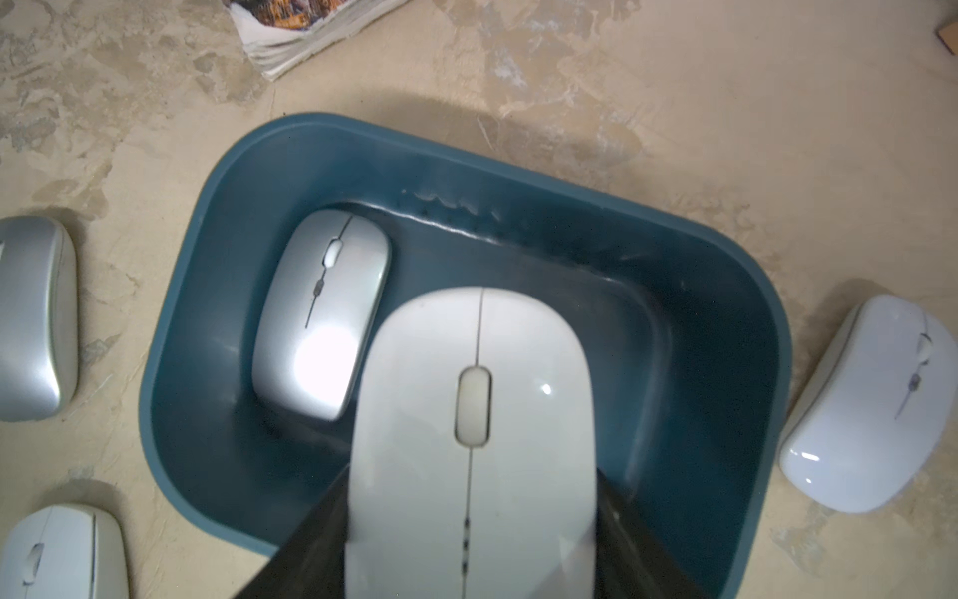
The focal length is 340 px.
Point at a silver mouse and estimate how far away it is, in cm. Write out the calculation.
Location: (324, 294)
Edges: (266, 298), (368, 329)
Apparent size = √((368 − 266)² + (329 − 298)²) = 107 px
Real size ≈ 5.7 cm
Distance = focal length × real size / apparent size = 340 × 5.7 / 107 = 18.1 cm
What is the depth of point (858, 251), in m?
0.198
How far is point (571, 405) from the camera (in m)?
0.079
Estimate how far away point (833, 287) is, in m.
0.198
